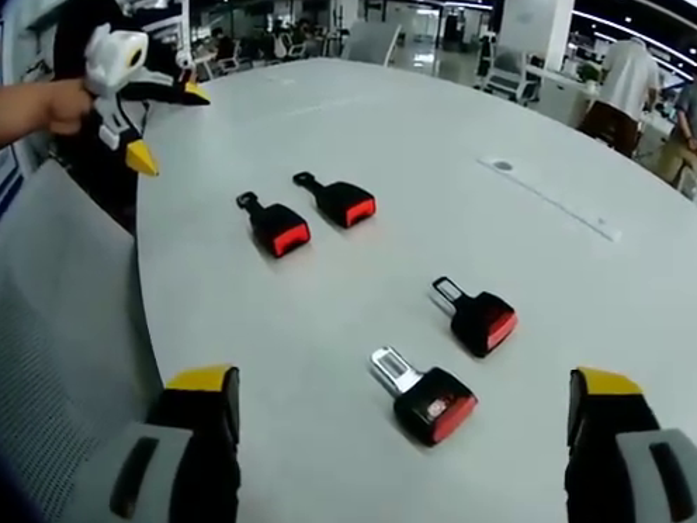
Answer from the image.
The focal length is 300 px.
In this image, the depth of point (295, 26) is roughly 449 cm.
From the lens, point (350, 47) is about 151 cm away.
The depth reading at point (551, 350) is 23 cm.
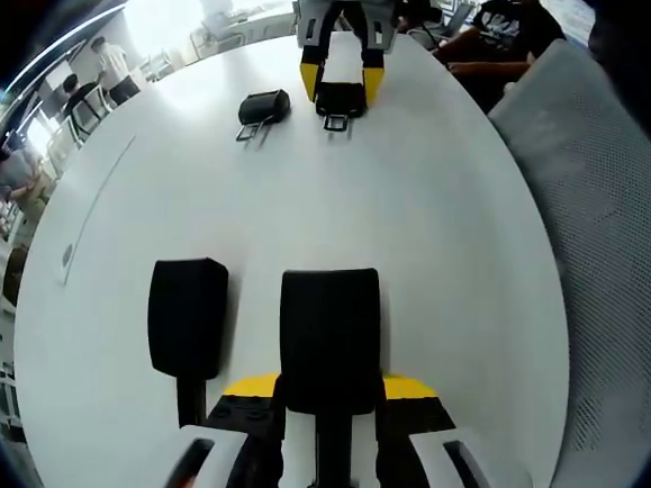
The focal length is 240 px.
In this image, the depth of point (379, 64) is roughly 19 cm.
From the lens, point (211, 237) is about 17 cm away.
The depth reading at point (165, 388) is 12 cm.
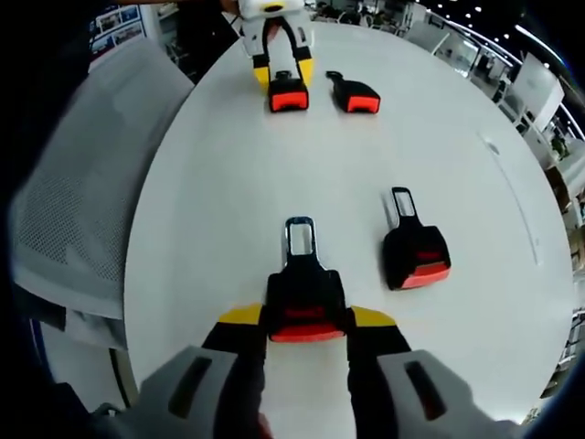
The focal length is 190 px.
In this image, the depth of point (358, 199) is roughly 17 cm.
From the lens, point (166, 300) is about 13 cm away.
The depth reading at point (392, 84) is 28 cm.
